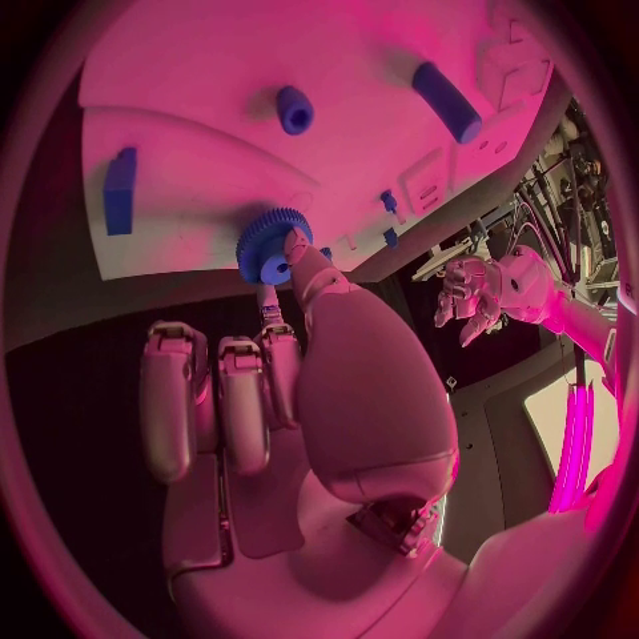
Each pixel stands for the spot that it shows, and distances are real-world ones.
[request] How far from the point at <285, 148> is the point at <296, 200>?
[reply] About 5.4 cm
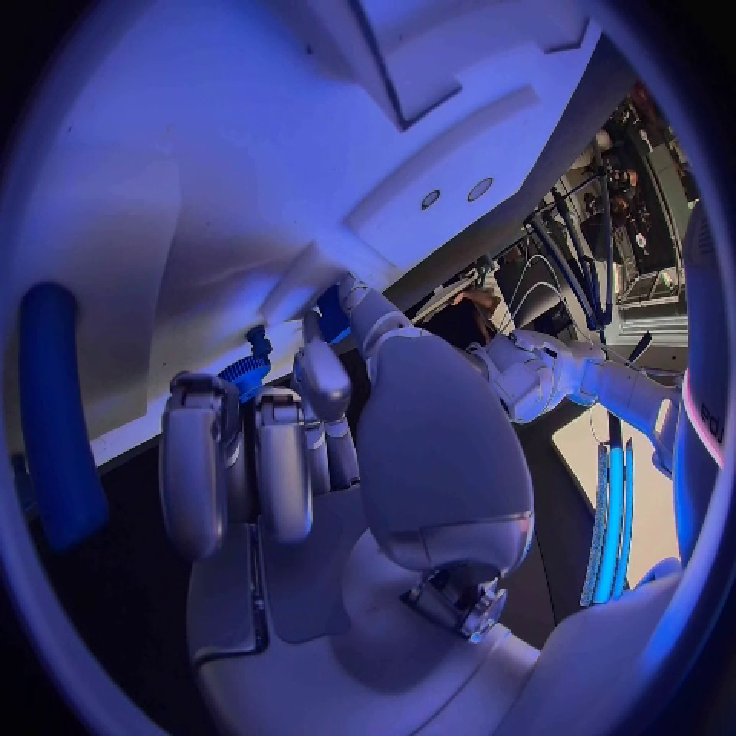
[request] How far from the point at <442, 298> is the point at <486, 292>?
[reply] About 46.1 cm
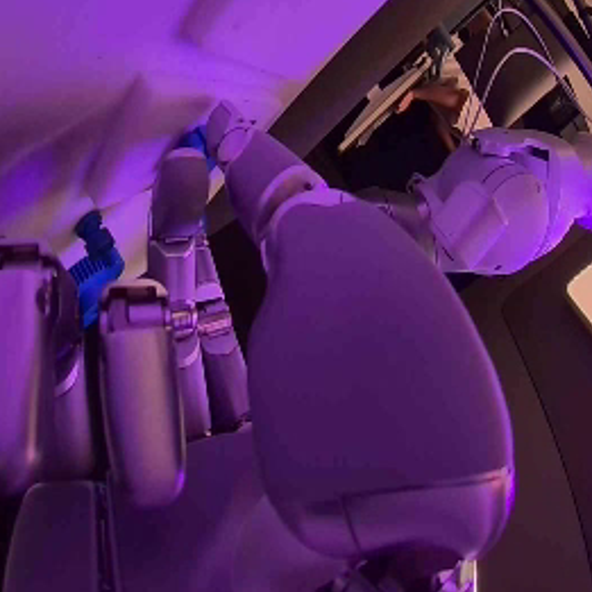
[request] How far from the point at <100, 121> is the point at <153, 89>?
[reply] About 2.0 cm
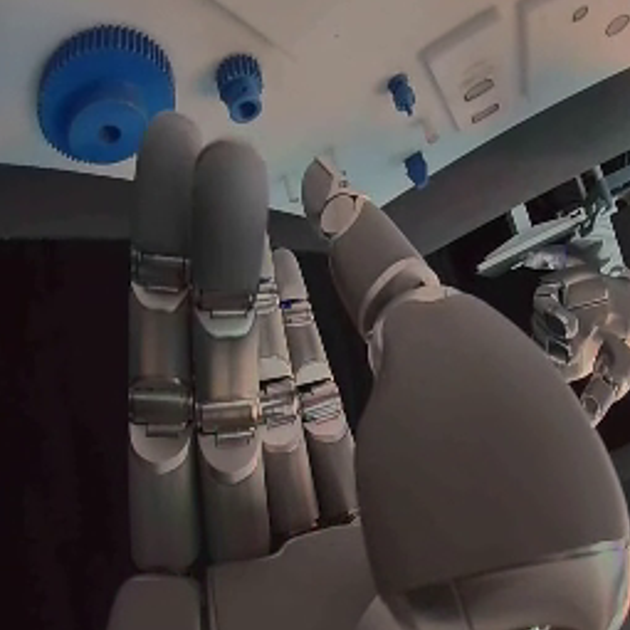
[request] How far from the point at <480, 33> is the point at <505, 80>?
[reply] About 6.2 cm
